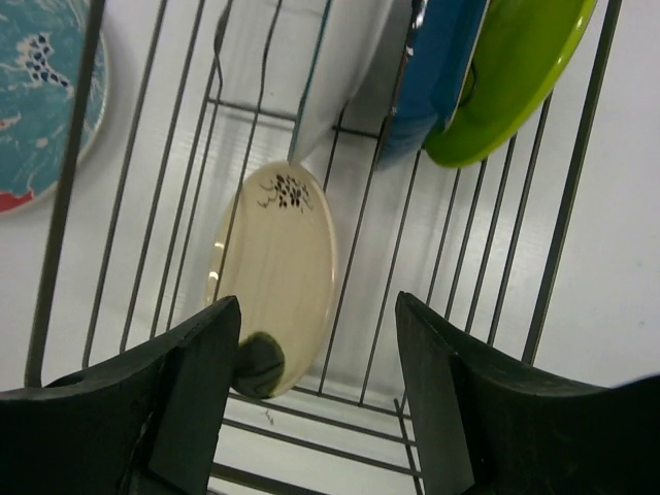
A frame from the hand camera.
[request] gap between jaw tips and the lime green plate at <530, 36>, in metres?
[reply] around 0.176 metres
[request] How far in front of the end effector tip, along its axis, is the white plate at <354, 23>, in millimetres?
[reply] around 80 millimetres
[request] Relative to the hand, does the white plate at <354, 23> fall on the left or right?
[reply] right
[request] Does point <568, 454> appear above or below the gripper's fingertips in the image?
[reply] below
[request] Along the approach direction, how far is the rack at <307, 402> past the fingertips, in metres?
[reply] around 0.030 metres
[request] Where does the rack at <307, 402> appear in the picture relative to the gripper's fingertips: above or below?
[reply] below
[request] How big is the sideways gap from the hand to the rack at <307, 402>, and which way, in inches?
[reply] left: 0.5 inches
